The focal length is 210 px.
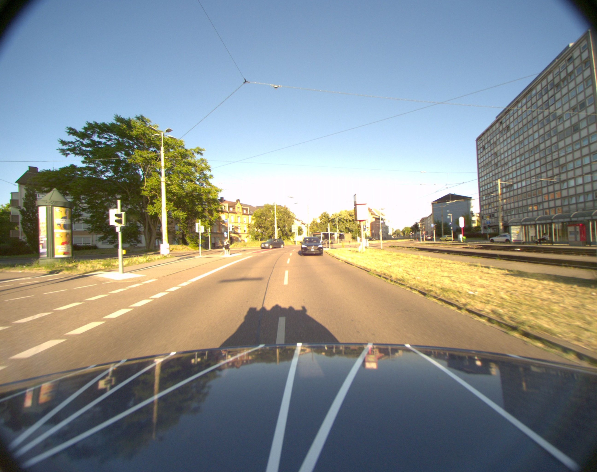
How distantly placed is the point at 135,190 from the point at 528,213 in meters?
75.0

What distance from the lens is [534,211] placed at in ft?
146

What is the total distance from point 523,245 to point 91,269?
37229 mm

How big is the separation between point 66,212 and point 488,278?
24.8 meters

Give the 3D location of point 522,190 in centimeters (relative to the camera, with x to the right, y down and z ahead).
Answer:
(5044, -1073, 4737)

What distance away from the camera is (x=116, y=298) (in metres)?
6.21

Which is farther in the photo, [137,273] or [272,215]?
[272,215]

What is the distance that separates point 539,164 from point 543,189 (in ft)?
16.9

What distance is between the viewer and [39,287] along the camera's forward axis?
8.48 m

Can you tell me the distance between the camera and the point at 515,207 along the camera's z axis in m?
50.3

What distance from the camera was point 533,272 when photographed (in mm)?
8749

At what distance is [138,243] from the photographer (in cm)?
3738

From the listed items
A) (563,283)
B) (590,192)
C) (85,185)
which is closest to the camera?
(563,283)

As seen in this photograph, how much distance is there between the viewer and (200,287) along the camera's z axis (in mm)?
7334

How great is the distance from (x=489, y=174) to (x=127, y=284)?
82806 mm

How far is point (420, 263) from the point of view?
12113 mm

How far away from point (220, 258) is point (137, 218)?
61.1 feet

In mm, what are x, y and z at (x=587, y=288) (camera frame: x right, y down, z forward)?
(8407, 1473, 6127)

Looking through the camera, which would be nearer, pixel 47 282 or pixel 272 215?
pixel 47 282

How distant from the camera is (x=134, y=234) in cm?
2951

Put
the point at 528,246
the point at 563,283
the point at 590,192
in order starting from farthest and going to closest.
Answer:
1. the point at 590,192
2. the point at 528,246
3. the point at 563,283

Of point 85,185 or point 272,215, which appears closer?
point 85,185

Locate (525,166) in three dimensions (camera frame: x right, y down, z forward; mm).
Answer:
(49876, -15745, 46323)
